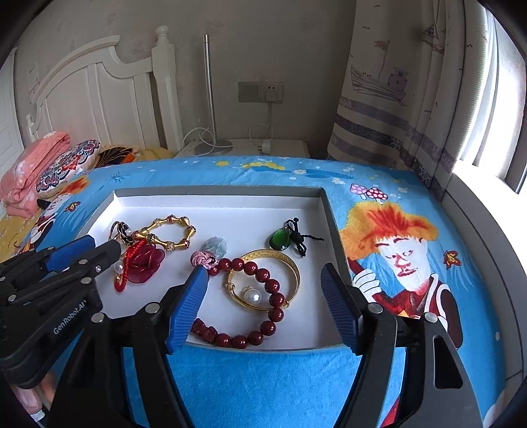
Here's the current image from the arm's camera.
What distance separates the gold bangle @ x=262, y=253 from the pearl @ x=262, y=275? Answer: 1.3 inches
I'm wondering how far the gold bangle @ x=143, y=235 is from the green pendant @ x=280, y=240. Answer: 5.4 inches
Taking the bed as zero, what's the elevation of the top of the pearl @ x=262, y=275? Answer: 0.8 inches
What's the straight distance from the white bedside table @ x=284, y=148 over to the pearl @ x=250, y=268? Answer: 25.8 inches
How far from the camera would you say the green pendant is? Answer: 7.8 inches
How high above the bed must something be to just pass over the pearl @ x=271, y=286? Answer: 0.8 inches
